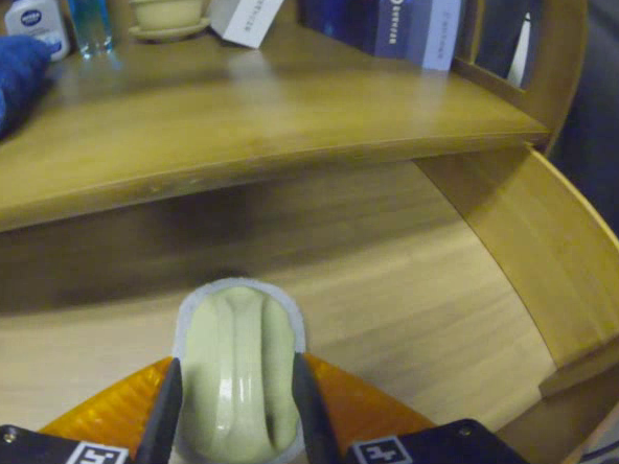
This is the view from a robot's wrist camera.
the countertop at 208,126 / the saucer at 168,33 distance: 21.0 cm.
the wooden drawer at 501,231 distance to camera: 25.0 cm.
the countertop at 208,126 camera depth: 14.3 cm.
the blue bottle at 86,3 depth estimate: 20.1 cm.
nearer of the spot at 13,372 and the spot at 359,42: The spot at 13,372.
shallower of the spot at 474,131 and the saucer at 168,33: The spot at 474,131.
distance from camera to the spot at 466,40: 23.3 cm.
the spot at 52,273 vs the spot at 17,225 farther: The spot at 52,273.
